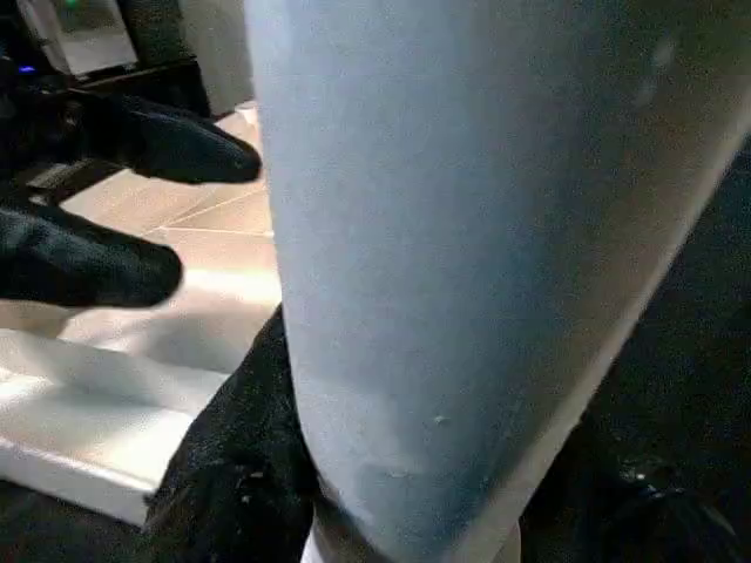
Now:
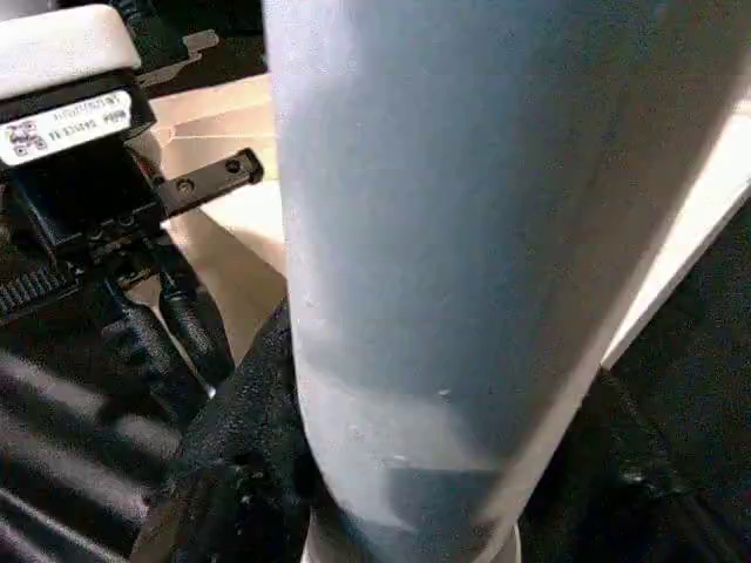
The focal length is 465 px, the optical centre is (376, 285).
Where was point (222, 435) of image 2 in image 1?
on the gripper
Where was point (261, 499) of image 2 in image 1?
on the gripper
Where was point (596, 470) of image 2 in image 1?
on the gripper
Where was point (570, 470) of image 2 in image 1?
on the gripper
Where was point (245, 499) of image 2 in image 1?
on the gripper
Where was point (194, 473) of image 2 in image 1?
on the gripper
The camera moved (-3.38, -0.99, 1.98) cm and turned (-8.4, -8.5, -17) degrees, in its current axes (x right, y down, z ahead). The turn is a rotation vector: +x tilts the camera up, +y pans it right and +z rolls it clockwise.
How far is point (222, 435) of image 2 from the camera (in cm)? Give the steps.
Match in image 1: it moves with the camera, so can't triangulate
Estimated depth ≈ 6.5 cm
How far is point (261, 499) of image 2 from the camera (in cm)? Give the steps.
Match in image 1: it moves with the camera, so can't triangulate
Estimated depth ≈ 6.1 cm
